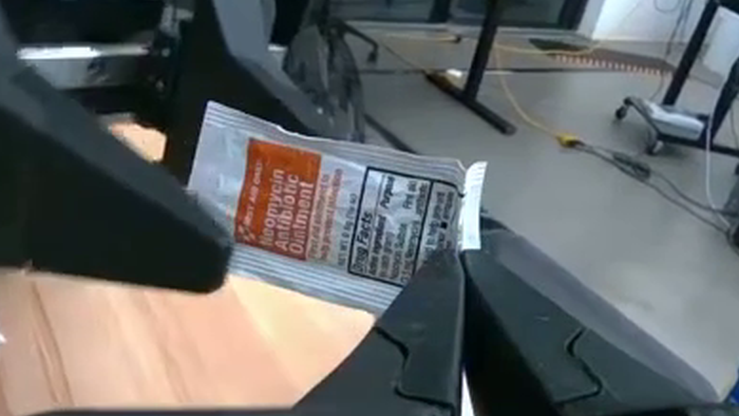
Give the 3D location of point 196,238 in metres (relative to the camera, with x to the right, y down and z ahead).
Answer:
(-0.028, 0.005, 0.102)

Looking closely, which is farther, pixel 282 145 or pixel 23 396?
pixel 23 396

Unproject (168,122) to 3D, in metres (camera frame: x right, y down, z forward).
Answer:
(-0.058, -0.025, 0.181)

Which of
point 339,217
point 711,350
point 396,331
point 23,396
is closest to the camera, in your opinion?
point 396,331

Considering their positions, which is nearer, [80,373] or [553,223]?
[80,373]

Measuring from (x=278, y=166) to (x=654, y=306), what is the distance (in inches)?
85.23

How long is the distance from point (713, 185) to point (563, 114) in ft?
2.834

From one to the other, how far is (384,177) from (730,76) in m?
3.416

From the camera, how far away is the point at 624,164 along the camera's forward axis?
295.9 cm

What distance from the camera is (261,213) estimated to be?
0.130 meters

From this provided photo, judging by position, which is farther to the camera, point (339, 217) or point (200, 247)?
point (339, 217)

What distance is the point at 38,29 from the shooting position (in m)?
0.151

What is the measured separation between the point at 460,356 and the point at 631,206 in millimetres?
2793

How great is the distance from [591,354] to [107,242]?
0.078 metres

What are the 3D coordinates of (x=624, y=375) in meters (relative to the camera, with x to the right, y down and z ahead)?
(0.026, 0.017, 0.063)

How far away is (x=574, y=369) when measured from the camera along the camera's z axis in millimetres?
64

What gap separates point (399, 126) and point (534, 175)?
651mm

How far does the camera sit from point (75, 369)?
39.1 cm

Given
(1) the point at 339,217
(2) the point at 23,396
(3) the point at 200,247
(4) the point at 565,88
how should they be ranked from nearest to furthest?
(3) the point at 200,247 < (1) the point at 339,217 < (2) the point at 23,396 < (4) the point at 565,88

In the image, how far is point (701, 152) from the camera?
10.405ft

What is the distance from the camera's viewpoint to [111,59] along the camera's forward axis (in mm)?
162

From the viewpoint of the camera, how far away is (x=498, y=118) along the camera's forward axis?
303.8 cm

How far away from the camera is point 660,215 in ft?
8.569
